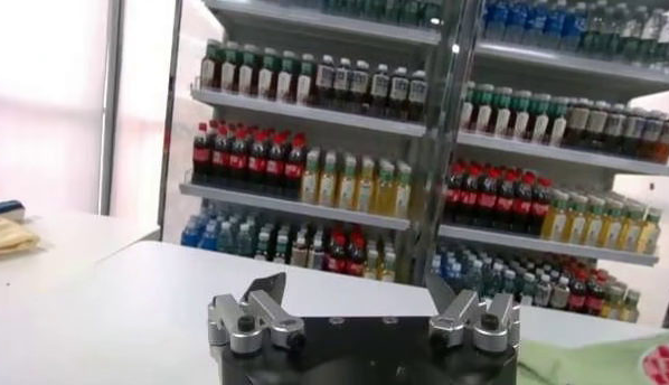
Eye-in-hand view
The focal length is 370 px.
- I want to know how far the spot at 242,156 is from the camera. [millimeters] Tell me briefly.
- From where the picture was taken, the spot at 242,156 is about 1347 mm away.
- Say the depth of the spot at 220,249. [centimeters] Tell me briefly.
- The camera is separated from the spot at 220,249 by 140.7 cm.
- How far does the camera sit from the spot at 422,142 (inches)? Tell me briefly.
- The spot at 422,142 is at a depth of 54.9 in.
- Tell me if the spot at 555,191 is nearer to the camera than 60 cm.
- no
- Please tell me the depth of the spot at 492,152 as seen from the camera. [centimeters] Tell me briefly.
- The range from the camera to the spot at 492,152 is 161.2 cm.
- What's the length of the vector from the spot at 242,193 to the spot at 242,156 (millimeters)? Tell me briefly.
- The Euclidean distance from the spot at 242,193 to the spot at 242,156 measures 135 mm.
